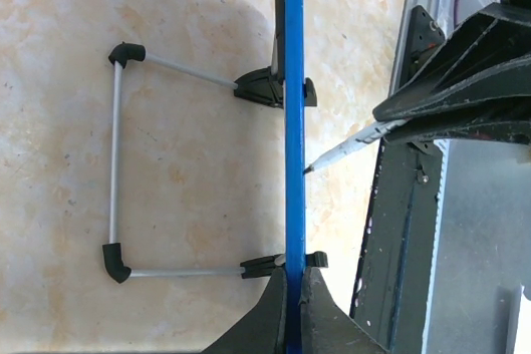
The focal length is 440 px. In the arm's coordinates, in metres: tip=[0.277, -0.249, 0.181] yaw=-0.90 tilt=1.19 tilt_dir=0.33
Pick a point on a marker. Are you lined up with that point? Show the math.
Marker: at (376, 129)
Going straight down, the gripper lands at: (128, 292)
Error right in the image ≈ 0.097 m
Error up in the image ≈ 0.094 m
Image right, in the arm's axes = (cos(yaw), sin(yaw)) = (cos(-0.90), sin(-0.90)) = (0.622, -0.783)
Image up, in the arm's axes = (-sin(yaw), cos(yaw)) = (0.783, 0.622)
Move = error right * image right + error up * image up = 0.097 * (0.622, -0.783) + 0.094 * (0.783, 0.622) = (0.134, -0.017) m
Goal = tip + move = (0.277, -0.249) + (0.134, -0.017) = (0.411, -0.266) m
Length of the move = sqrt(0.134^2 + (-0.017)^2) = 0.135 m
Lined up (within 0.02 m)? 0.135 >= 0.02, so no
